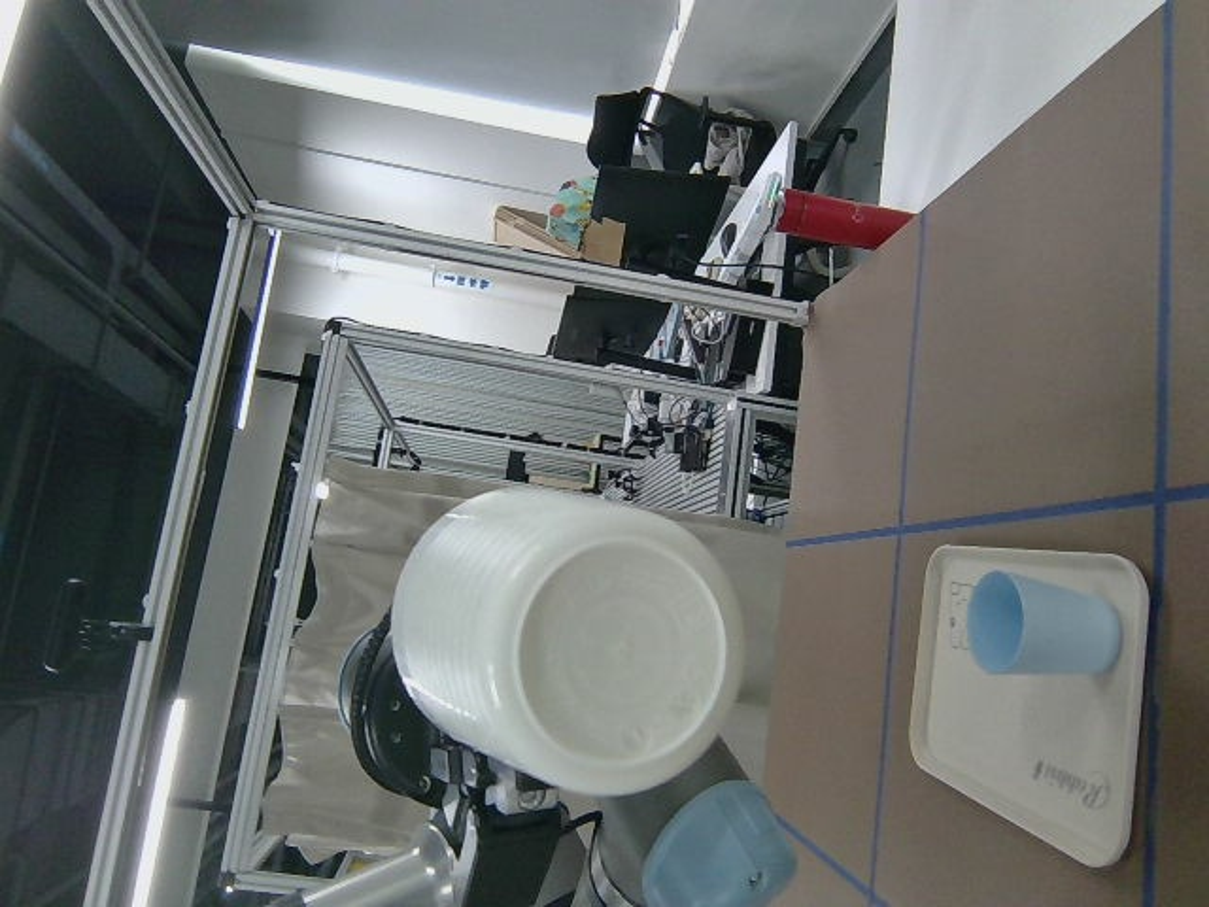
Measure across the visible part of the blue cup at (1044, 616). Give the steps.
Actual size ≈ 6.4 cm
Edges: (1044, 582), (1044, 673)
Size in pixels = 673 − 582 = 91 px
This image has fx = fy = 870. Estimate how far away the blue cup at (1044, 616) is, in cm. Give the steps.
Distance from the camera = focal length × actual size / size in pixels = 870 × 6.4 / 91 = 61.2 cm
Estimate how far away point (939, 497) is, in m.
0.925
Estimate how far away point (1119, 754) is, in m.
0.610
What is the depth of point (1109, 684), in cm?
62.9
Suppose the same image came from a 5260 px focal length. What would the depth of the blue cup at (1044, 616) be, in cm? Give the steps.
Distance from the camera = focal length × actual size / size in pixels = 5260 × 6.4 / 91 = 369.9 cm
